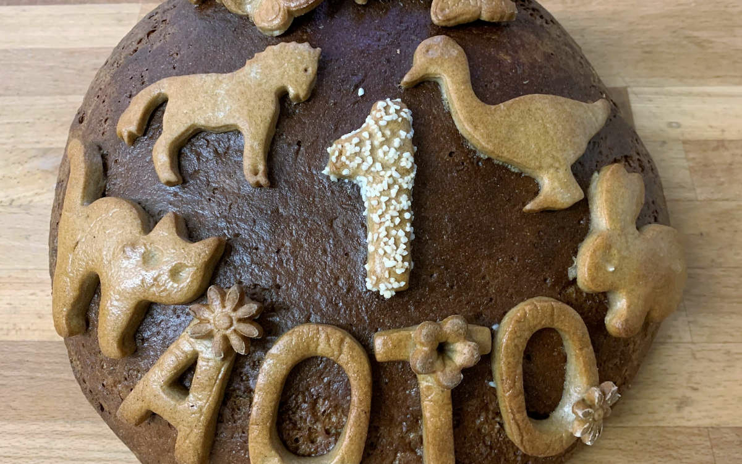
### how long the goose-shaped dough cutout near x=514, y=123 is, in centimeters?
8.9 cm.

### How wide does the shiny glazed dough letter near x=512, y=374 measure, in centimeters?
4.2 cm.

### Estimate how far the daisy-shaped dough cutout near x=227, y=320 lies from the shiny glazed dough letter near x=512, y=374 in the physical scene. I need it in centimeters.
11.3 cm.

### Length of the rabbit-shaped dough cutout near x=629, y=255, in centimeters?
6.7 cm.

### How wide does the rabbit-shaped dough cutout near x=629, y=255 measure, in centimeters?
4.4 cm.

